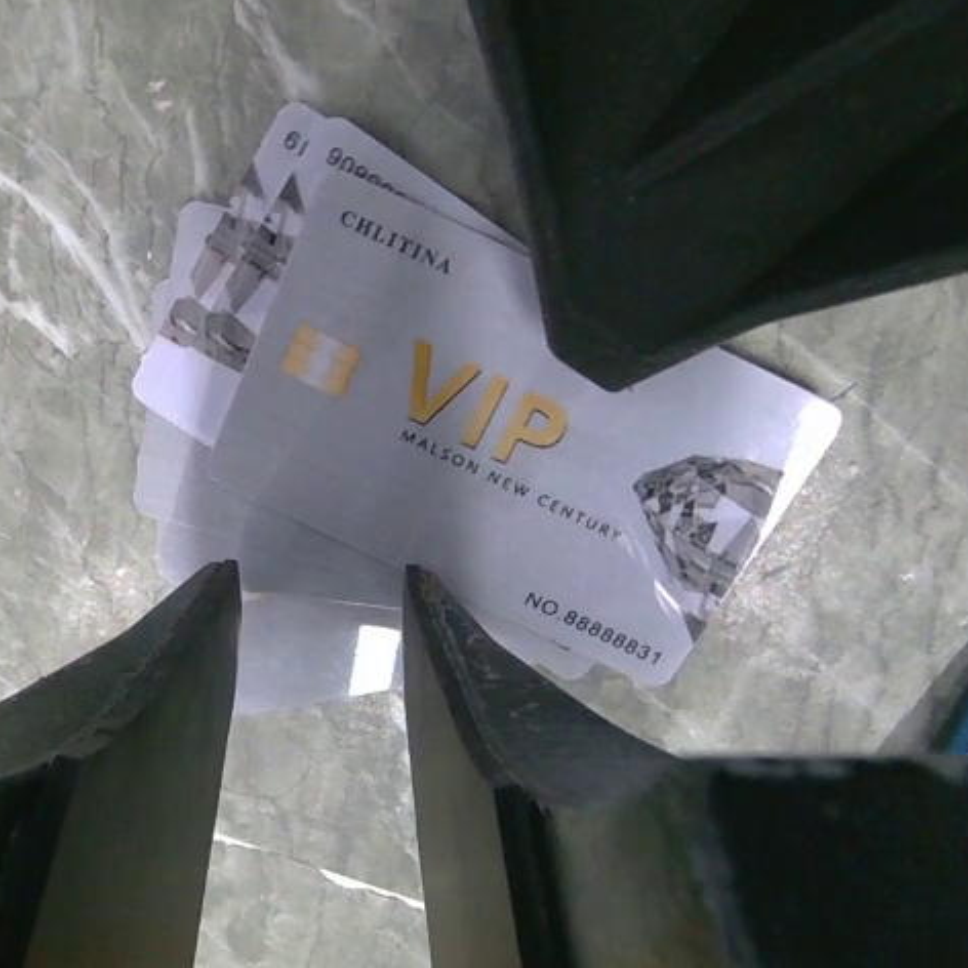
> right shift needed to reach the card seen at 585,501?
Yes
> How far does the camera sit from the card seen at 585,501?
14.4 centimetres
